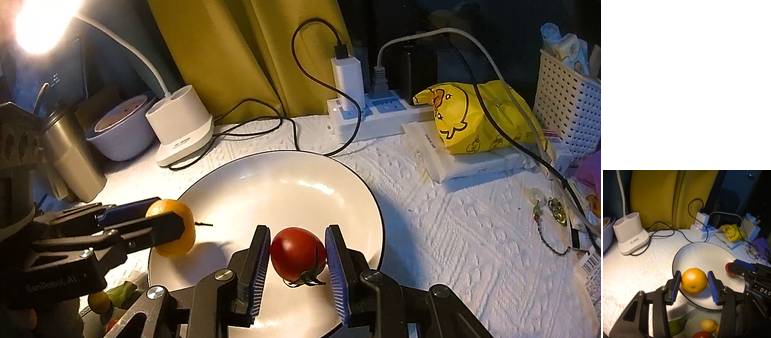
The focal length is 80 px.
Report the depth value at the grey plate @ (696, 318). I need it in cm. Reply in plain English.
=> Maybe 10.4 cm.
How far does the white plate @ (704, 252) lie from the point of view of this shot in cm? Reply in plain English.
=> The depth is 21.5 cm.
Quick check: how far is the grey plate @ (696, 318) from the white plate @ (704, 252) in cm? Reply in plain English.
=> roughly 16.5 cm
